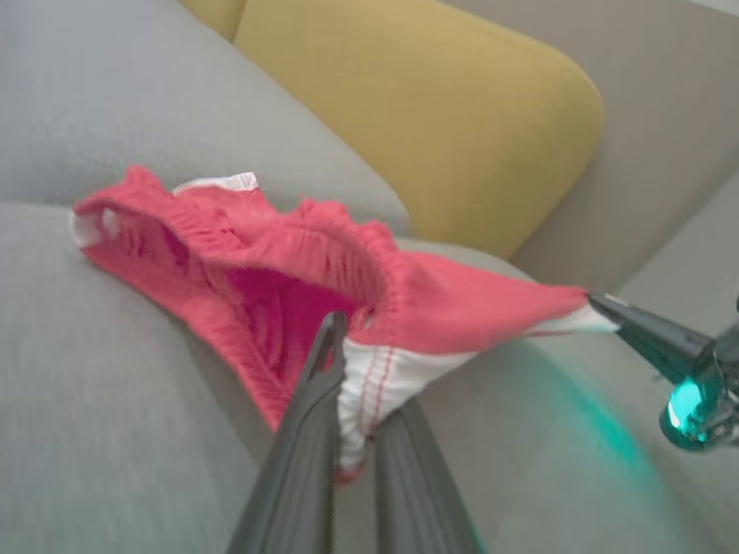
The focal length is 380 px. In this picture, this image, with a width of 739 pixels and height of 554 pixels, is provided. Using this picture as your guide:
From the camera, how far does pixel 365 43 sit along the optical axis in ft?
2.677

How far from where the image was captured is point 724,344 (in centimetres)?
21.6

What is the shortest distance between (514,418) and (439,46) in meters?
0.701

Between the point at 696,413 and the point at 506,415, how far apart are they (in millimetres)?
109

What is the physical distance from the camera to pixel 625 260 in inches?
30.63

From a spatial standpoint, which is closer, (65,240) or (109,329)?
(109,329)

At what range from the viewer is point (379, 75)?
30.91 inches

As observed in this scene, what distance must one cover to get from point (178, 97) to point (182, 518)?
52.5 centimetres

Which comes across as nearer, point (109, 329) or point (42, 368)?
point (42, 368)

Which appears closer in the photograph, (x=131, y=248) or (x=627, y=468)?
(x=131, y=248)

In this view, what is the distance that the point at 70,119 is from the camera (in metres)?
0.343

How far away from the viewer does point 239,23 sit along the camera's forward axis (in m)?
1.154

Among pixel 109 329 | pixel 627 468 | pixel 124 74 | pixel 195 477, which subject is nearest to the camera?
pixel 195 477

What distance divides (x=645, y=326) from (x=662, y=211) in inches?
25.09

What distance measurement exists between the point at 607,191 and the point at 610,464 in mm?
713

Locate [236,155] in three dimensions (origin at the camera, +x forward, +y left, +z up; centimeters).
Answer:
(45.7, 16.2, 14.8)

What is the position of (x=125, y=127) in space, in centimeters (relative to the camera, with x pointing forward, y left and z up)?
(37.3, 24.9, 15.3)

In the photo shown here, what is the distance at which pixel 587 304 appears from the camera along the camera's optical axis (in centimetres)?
26.8

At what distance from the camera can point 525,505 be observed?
18.1 cm

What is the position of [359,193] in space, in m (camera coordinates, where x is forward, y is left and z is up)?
(0.607, 0.017, 0.133)

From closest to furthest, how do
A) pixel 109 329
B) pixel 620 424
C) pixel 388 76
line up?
pixel 109 329, pixel 620 424, pixel 388 76

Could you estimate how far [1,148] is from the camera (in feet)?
1.008

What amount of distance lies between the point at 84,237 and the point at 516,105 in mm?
651
